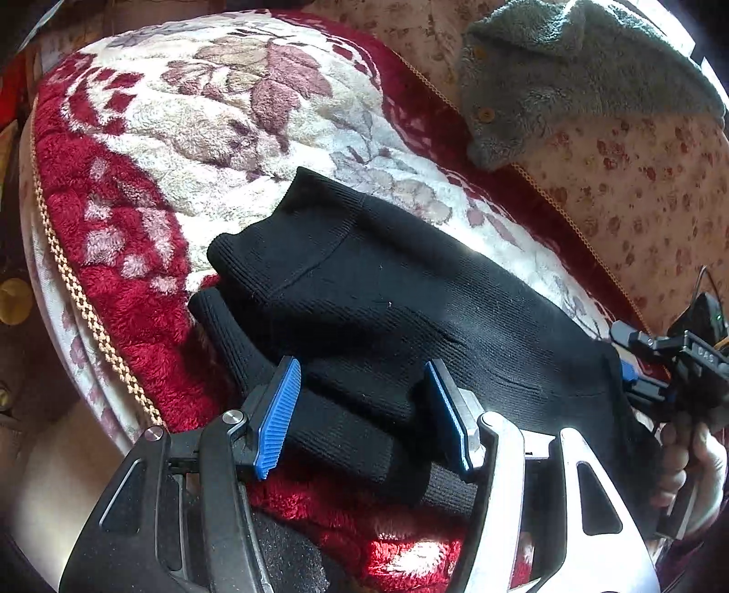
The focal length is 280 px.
**Question:** What distance separates the black ribbed knit pants at [364, 310] from the camera in cm? No need to be exact. Digits only.
**Answer:** 12

**Question:** Camera-to-pixel [335, 269] range in cm? No need to be exact. Digits only.
**Answer:** 14

**Question:** Now find how far the black ribbed knit pants at [364, 310] is from pixel [194, 200]. Give it in cm. No need to be exact. Digits only.
**Answer:** 15

**Question:** I'm checking: pixel [284, 255] further than 6.8 cm from the camera? Return a boolean.
**Answer:** true

**Question:** Is pixel [202, 119] further back in the scene than pixel [307, 75]? Return a boolean.
**Answer:** false

**Question:** Tell me the distance from the camera to pixel [174, 260]. Give it in cm. No need to be exact. Digits only.
**Answer:** 15

**Question:** Where along the depth axis is pixel [482, 185], counting from the camera in cm? No need to be exact. Digits only.
**Answer:** 35

**Question:** Tell me how far into the scene pixel [194, 200] sits, measured from the camera. Give it in cm. No need to be exact. Digits only.
**Answer:** 17

